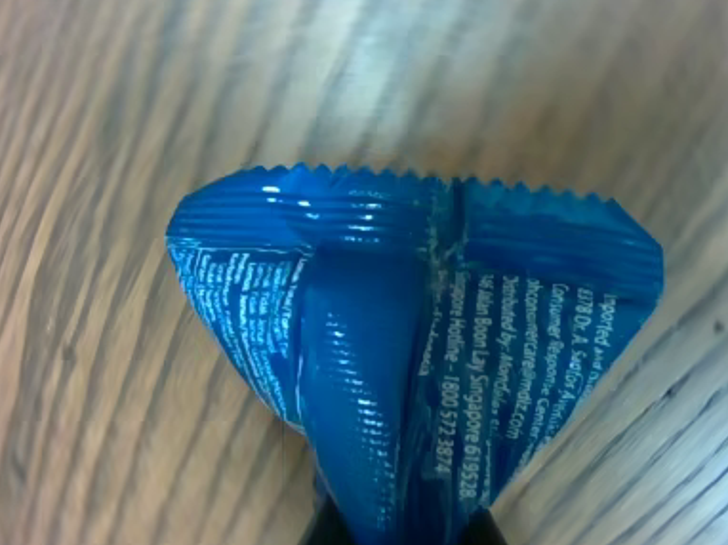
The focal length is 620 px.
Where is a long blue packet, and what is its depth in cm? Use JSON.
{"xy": [422, 305], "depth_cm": 7.8}
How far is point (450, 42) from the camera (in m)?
0.126
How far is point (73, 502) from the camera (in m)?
0.166
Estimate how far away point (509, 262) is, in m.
0.082
